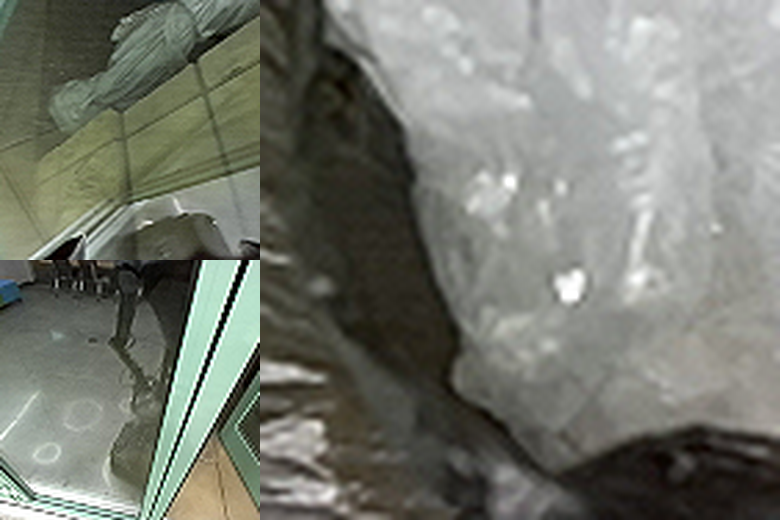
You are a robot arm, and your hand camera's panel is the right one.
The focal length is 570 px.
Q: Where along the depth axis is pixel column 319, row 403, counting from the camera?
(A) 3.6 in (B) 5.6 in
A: (B)
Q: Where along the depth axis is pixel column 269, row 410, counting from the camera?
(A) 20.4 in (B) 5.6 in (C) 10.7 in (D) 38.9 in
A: (B)
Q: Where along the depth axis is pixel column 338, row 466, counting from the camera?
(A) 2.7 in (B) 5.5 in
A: (B)
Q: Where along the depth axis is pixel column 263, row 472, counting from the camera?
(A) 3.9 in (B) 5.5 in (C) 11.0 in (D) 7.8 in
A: (B)
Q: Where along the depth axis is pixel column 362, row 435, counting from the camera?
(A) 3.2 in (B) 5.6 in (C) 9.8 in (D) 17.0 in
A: (B)
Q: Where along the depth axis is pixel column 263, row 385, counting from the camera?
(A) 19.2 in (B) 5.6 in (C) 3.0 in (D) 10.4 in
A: (B)
